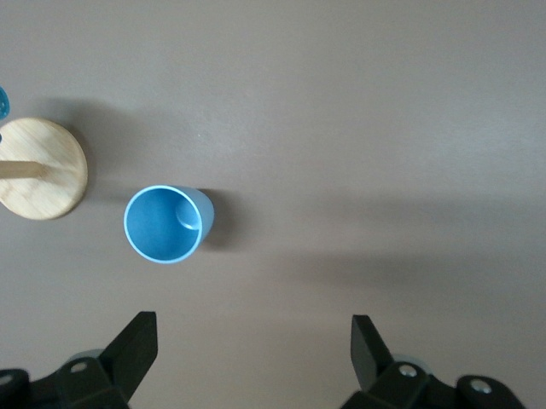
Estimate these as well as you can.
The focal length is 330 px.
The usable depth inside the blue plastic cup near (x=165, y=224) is 0.102 metres.
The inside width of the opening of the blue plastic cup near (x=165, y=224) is 0.073 metres.
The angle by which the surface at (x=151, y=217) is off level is 85 deg.
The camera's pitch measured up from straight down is 8 deg.
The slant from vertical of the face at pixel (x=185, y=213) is 85 deg.
